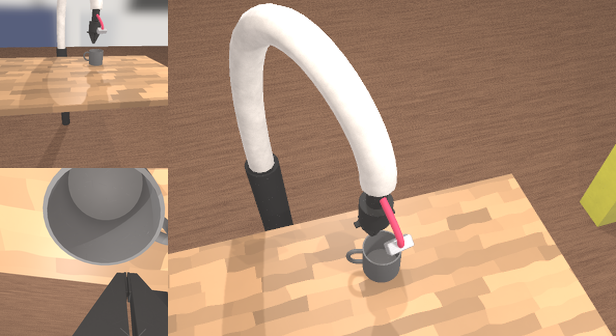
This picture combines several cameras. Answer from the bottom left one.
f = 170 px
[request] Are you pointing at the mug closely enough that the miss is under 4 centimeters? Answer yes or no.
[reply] Yes
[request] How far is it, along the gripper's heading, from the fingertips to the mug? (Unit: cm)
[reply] 11.7 centimeters
